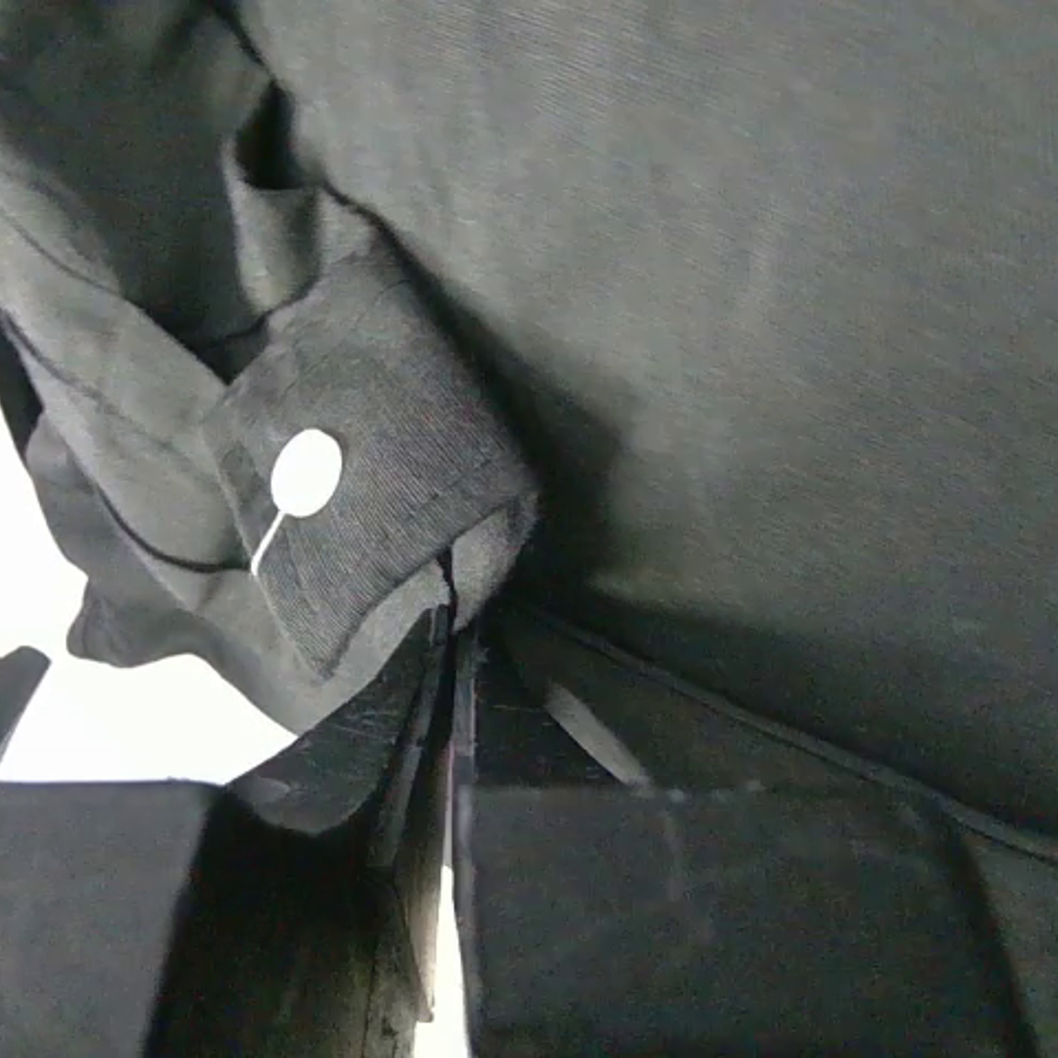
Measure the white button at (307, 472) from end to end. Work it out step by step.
Real size ≈ 1.5 cm
Endpoints: (286, 515), (327, 434)
Size in the image = sqrt((327 - 286)^2 + (515 - 434)^2) = 91 px
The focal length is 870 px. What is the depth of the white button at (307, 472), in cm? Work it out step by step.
Distance = focal length * real size / size in the image = 870 * 1.5 / 91 = 14.3 cm
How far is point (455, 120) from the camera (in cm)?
11.4
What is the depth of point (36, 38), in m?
0.145
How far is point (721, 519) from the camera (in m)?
0.104
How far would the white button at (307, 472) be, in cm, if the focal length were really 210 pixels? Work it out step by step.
Distance = focal length * real size / size in the image = 210 * 1.5 / 91 = 3.5 cm
